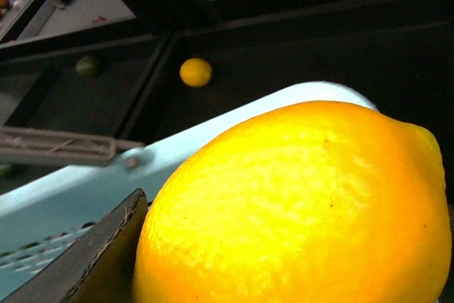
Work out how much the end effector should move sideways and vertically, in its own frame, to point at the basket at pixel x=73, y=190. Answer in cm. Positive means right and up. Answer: [-10.8, -6.1]
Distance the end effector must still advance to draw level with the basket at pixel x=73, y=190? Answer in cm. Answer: 7.5
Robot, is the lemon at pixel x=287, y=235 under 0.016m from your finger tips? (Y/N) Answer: N
